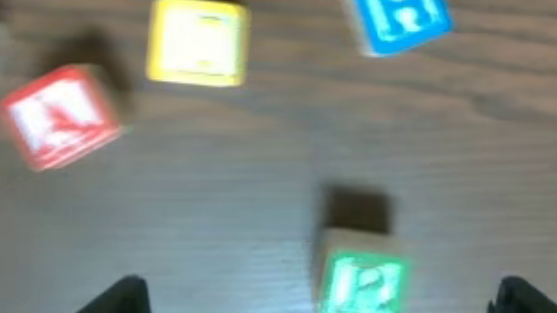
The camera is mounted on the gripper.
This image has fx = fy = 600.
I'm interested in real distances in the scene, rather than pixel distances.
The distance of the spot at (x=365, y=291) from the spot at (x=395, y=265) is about 15 mm.
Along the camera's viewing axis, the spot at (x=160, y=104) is 251 mm out.
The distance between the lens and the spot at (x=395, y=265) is 233 mm.
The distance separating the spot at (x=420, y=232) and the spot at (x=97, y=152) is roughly 141 mm.
